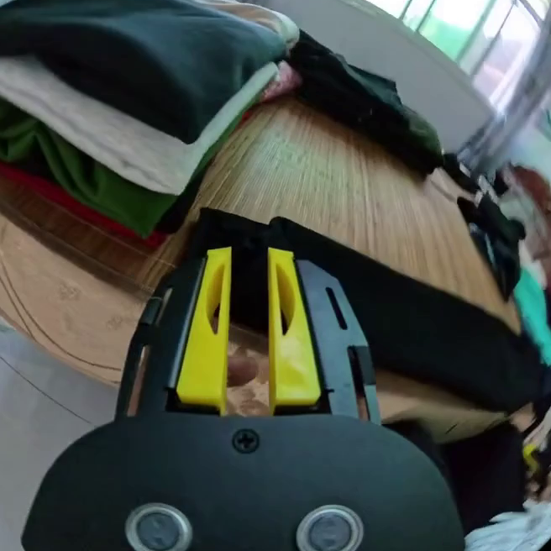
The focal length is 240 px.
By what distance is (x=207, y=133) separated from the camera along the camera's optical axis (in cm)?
18.7

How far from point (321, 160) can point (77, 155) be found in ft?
1.65

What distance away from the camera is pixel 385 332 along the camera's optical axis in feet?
1.09

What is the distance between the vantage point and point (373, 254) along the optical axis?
0.43m

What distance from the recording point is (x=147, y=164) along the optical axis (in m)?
0.16

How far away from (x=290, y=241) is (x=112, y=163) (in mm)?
237

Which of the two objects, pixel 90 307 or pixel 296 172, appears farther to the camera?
pixel 296 172

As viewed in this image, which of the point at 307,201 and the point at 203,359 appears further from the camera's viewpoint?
the point at 307,201

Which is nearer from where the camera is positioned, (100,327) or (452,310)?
(100,327)

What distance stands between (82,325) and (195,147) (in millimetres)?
273

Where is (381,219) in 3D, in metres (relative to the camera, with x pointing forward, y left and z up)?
(0.501, -0.242, 0.121)

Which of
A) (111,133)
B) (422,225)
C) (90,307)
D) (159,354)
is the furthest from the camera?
(422,225)

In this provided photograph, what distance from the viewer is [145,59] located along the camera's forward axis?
0.322 ft

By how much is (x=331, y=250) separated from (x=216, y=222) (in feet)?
0.57

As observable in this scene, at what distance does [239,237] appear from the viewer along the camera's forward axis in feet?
0.98

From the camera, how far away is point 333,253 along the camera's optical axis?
354 millimetres

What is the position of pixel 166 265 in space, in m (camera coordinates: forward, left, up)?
(0.270, 0.132, 0.012)

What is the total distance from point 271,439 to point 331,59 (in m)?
0.94

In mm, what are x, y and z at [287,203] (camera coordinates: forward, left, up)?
(402, -23, 124)

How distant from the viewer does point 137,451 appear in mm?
41

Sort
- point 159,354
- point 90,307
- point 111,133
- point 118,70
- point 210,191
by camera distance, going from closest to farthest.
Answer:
1. point 159,354
2. point 118,70
3. point 111,133
4. point 90,307
5. point 210,191

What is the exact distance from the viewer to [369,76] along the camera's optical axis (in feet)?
2.35

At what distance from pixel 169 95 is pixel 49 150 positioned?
0.16 meters
